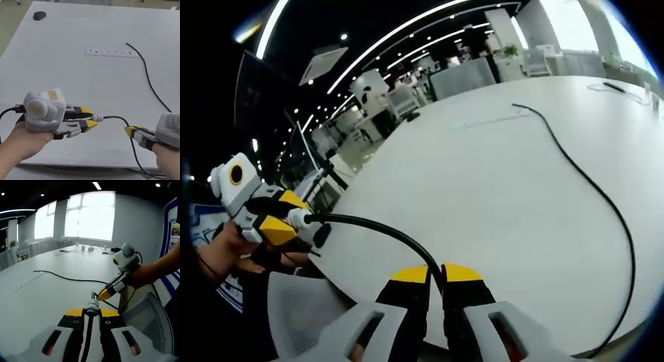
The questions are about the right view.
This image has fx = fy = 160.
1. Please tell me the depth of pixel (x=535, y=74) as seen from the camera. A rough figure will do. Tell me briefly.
It's about 203 centimetres away.
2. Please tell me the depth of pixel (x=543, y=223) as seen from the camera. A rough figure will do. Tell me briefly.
It's about 19 centimetres away.
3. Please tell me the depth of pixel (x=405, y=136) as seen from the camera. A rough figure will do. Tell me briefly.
It's about 76 centimetres away.
